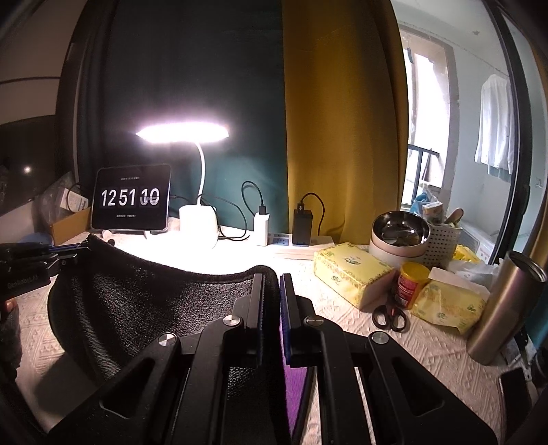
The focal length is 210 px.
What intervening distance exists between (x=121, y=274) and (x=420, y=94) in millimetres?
2807

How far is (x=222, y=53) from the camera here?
357 mm

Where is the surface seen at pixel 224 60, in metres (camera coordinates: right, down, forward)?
(-0.108, -0.372, 0.365)

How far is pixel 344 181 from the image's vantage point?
42.3 centimetres

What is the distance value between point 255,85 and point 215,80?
0.319 ft

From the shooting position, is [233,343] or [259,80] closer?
[233,343]

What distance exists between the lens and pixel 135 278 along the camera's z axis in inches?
5.92

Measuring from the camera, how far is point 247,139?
44.0cm

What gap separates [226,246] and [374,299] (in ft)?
1.075

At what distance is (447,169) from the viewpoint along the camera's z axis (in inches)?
59.73

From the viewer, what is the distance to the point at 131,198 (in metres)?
0.473

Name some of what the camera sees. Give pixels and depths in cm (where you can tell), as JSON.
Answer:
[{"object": "yellow jar", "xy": [411, 284], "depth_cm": 26.8}, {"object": "towel", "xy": [136, 301], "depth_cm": 13.8}, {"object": "steel tumbler", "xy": [503, 308]}, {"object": "steel bowl", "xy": [400, 229], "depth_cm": 36.6}]

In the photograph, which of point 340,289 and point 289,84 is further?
point 289,84

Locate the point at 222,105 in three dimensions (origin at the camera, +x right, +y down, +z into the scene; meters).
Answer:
(-0.113, -0.268, 0.415)

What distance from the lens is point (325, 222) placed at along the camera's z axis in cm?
48.2

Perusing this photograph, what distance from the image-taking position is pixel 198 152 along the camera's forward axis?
48.3cm

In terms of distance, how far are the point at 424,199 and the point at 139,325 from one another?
1.749 feet

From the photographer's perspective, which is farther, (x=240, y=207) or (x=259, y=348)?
(x=240, y=207)
